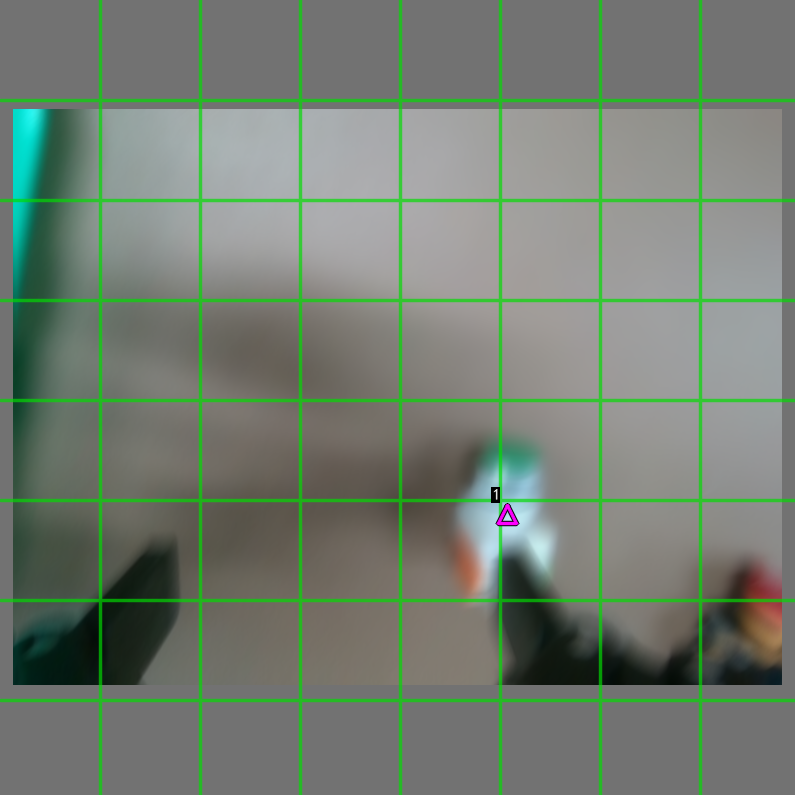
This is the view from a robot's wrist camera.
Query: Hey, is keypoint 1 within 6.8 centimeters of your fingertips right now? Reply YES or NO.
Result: NO.
